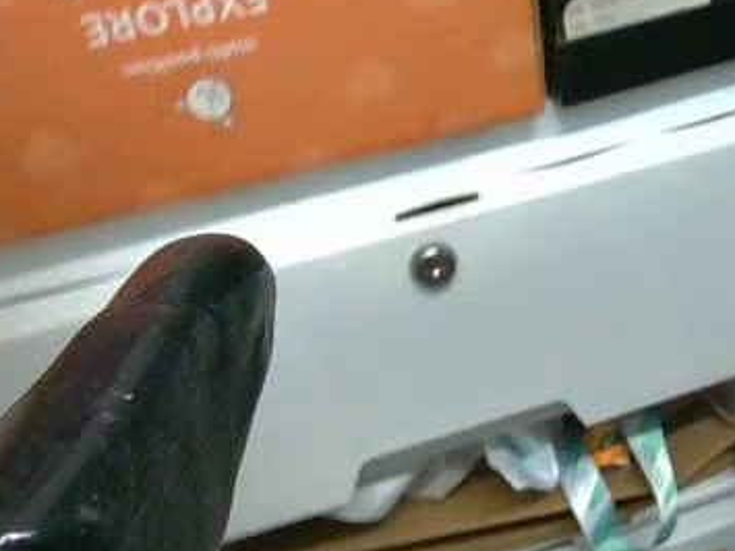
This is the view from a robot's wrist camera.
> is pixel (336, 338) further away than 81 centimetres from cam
no
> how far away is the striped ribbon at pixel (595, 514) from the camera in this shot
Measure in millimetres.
The depth is 485 millimetres.
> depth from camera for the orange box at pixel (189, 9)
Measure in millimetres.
That's 303 millimetres.
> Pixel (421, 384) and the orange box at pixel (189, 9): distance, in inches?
roughly 7.7 inches
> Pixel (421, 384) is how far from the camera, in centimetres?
It's about 39.9 centimetres away.
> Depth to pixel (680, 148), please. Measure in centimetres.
Somewhere near 36.4 centimetres.
